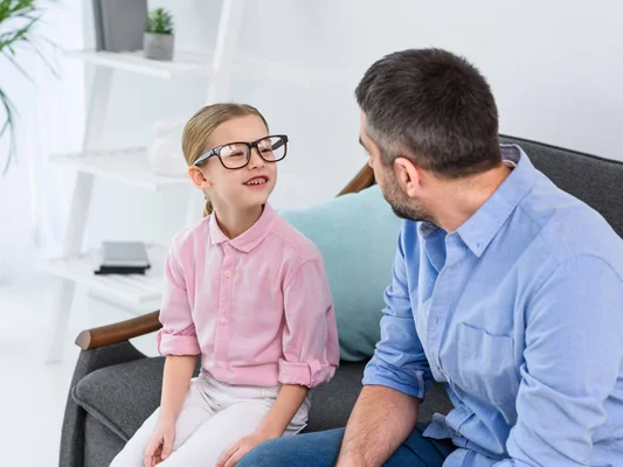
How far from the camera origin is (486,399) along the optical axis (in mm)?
1540

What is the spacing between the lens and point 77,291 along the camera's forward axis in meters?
3.93

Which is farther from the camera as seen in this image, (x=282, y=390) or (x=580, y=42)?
(x=580, y=42)

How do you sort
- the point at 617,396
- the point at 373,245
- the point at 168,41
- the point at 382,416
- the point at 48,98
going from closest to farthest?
the point at 617,396 < the point at 382,416 < the point at 373,245 < the point at 168,41 < the point at 48,98

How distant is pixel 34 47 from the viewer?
3.89m

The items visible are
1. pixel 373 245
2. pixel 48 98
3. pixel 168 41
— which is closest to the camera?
pixel 373 245

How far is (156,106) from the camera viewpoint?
3.50 metres

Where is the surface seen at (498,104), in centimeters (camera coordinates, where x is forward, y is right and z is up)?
(250, 46, 32)

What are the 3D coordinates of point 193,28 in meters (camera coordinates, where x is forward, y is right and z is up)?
(3.29, -0.38, 0.66)

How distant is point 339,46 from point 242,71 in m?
0.43

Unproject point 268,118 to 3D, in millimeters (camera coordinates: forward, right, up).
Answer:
(3096, -130, 347)

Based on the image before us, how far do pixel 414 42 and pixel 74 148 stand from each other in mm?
1773

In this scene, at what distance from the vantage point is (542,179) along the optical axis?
1.51m

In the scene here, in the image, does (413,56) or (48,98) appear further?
(48,98)

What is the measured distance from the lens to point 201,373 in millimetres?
2059

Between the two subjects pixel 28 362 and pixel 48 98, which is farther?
pixel 48 98

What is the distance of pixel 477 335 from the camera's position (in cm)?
149

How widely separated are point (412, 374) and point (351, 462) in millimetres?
218

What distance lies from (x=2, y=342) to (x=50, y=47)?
1.16 metres

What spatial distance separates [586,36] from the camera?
2.29 m

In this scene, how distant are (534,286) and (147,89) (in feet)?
7.77

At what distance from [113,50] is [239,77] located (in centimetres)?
38

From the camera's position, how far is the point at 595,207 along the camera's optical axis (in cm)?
200
